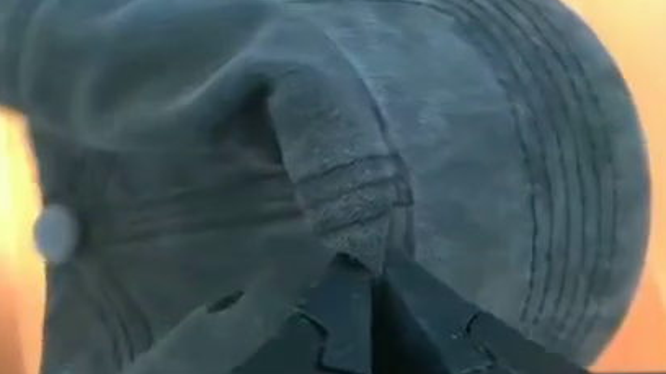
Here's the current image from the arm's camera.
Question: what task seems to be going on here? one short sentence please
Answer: a gripper seems to be grabbing or handling a cap.

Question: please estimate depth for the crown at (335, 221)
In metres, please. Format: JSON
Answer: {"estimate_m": 0.098}

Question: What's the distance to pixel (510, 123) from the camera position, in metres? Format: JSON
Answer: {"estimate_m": 0.125}

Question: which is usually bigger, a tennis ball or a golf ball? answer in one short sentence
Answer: a tennis ball is bigger than a golf ball.

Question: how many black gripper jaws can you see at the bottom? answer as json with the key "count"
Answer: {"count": 2}

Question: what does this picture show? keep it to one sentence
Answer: a dark grey baseball cap with a stitched brim and a button on top, with black gripper jaws at its fabric and an orange surface behind it.

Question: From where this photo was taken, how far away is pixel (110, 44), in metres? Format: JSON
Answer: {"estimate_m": 0.109}

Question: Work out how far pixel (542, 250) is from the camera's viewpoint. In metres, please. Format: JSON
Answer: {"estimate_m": 0.126}

